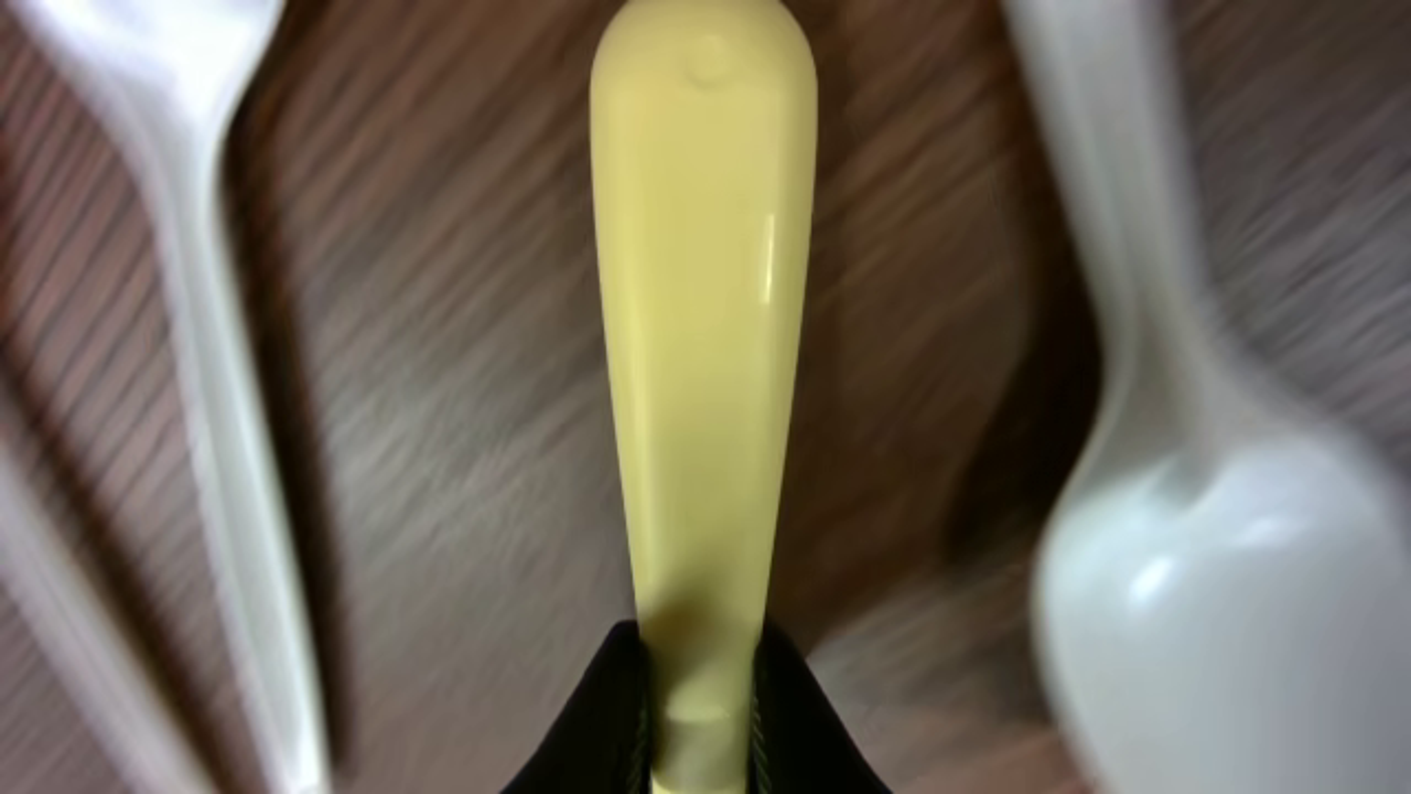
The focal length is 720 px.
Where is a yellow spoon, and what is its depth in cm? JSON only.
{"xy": [702, 69], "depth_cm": 6.7}
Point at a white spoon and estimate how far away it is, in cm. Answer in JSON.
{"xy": [1222, 603], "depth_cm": 8.4}
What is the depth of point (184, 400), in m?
0.099
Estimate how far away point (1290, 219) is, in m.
0.070
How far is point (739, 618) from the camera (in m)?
0.086
